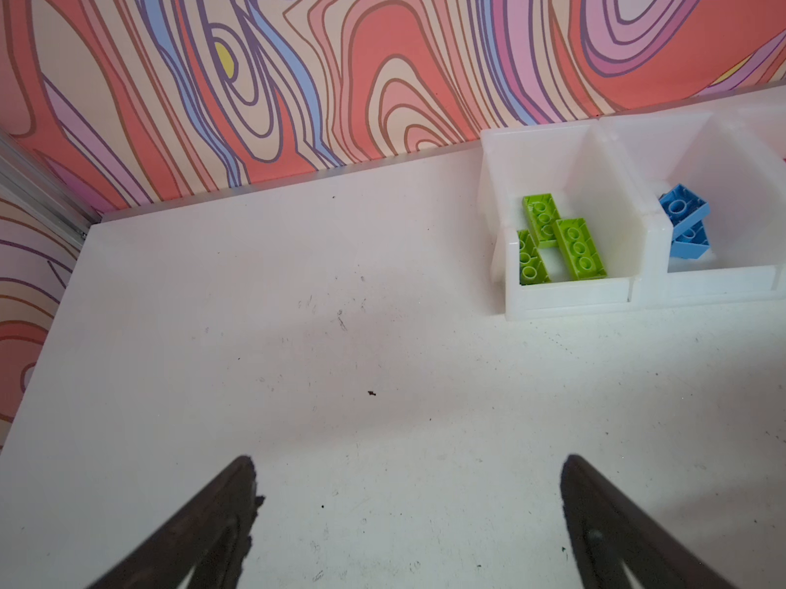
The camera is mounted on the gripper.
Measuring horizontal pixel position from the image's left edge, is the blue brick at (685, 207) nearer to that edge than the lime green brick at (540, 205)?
no
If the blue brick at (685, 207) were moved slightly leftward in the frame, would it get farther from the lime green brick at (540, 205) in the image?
no
